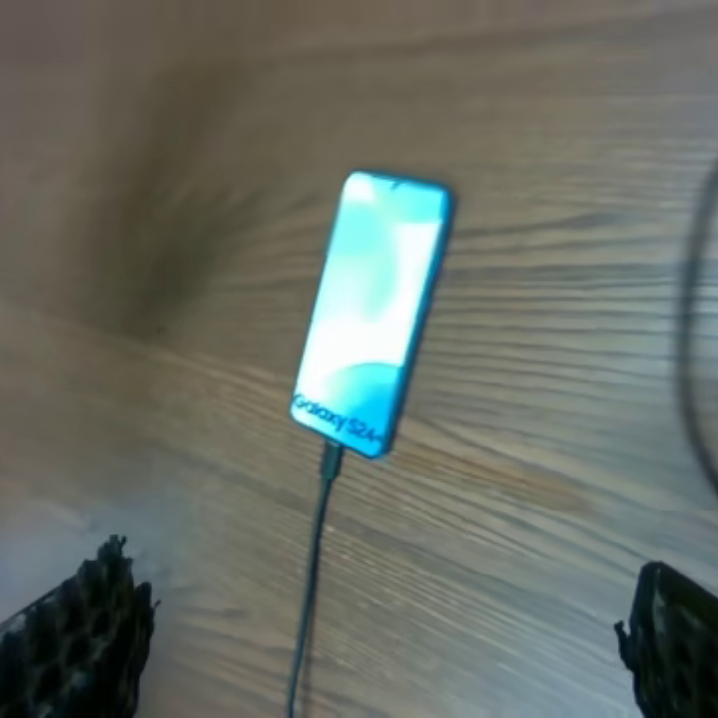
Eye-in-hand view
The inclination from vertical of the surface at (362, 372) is 89°.
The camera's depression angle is 54°.
